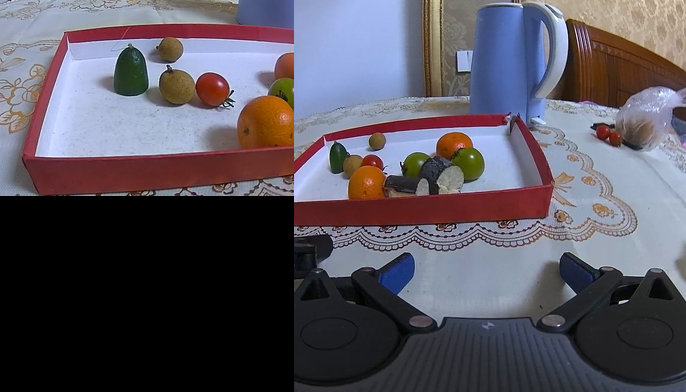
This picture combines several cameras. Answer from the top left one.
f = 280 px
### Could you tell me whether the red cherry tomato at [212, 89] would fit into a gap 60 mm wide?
yes

